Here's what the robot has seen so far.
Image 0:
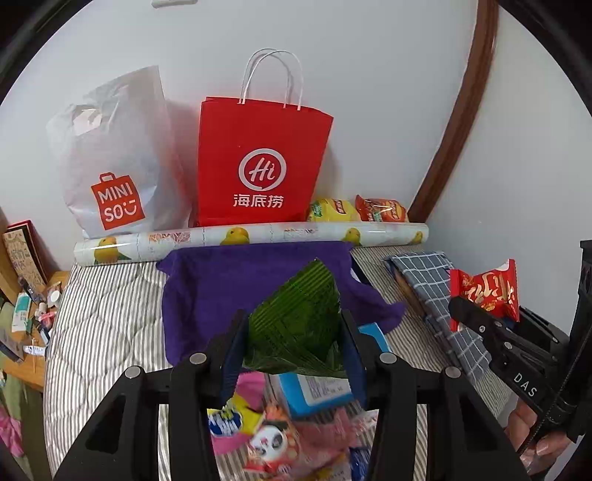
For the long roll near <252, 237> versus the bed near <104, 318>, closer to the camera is the bed.
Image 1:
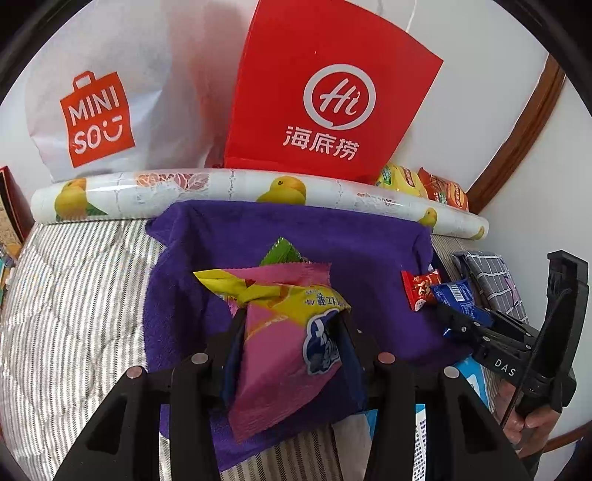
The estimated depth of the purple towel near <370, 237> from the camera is 285 mm.
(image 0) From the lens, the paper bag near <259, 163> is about 364 mm away.
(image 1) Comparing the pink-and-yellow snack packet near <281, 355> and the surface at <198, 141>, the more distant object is the surface at <198, 141>.
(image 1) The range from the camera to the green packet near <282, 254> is 162 mm.
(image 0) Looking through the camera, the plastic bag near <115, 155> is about 235 mm away.
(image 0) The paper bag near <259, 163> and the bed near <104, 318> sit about 368 mm from each other.
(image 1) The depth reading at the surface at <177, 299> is 148 mm.
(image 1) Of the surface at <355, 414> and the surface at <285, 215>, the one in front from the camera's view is the surface at <355, 414>.
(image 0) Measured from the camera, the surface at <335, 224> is 469 mm away.
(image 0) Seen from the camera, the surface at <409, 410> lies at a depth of 46 mm.
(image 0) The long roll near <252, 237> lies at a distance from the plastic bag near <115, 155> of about 276 mm.
